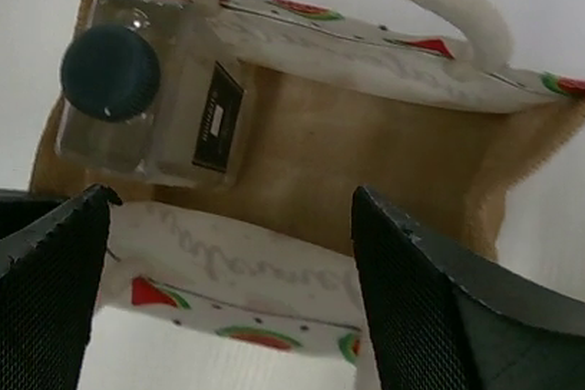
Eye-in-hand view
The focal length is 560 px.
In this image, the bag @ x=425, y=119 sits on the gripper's right.
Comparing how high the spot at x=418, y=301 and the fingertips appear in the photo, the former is lower.
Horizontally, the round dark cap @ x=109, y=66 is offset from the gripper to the left.
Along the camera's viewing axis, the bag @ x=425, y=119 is 34.3 centimeters out.
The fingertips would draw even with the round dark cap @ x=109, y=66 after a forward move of 6.2 centimeters.
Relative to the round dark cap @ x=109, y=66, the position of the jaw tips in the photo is lower.
